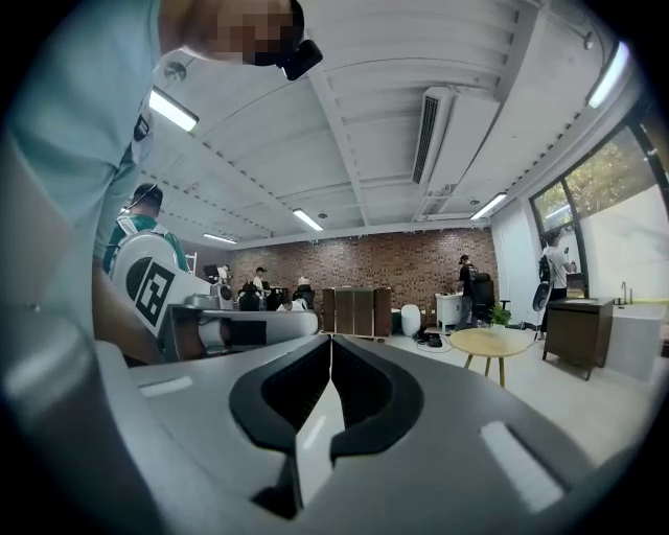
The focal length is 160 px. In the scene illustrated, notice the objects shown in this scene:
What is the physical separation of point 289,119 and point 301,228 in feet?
11.025

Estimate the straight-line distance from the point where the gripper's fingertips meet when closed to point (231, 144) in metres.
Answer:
2.583

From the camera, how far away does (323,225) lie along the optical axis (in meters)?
4.494

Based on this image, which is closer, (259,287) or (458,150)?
(458,150)

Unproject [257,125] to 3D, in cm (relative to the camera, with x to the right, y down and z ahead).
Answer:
(-89.3, -158.0, 141.9)

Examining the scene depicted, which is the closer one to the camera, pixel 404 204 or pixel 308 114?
pixel 308 114

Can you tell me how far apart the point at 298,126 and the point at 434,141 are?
1.547 m

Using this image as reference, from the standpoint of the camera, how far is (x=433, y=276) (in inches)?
141.37

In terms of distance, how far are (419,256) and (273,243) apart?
4450 millimetres

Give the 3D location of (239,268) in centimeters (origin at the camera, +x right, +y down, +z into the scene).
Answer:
(-350.4, 30.1, 541.2)

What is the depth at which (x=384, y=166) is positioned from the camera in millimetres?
2227

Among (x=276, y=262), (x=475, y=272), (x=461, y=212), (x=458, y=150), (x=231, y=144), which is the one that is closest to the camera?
(x=458, y=150)

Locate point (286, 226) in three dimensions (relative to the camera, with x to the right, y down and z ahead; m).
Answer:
(-1.414, -1.026, 4.632)

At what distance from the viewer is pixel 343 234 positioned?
4427 millimetres

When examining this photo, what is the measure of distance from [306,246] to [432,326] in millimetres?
4116

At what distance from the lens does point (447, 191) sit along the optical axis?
2.604 metres

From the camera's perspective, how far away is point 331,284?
431.7 centimetres

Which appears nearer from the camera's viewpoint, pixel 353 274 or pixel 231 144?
pixel 231 144

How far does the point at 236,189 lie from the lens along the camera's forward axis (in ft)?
8.709

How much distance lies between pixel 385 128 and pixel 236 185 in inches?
99.40

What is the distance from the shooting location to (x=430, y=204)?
3301mm

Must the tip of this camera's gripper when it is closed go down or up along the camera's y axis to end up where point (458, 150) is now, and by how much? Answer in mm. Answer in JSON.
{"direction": "up", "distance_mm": 1333}

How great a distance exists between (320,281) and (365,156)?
10.839 feet

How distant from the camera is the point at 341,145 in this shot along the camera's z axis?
165.5 centimetres

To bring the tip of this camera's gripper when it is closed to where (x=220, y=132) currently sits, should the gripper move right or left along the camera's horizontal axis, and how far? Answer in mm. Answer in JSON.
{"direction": "left", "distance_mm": 1399}

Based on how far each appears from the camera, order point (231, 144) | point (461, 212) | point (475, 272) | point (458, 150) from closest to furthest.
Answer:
point (458, 150) → point (231, 144) → point (475, 272) → point (461, 212)

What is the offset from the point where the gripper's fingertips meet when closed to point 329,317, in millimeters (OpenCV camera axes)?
(-68, 1071, 2893)
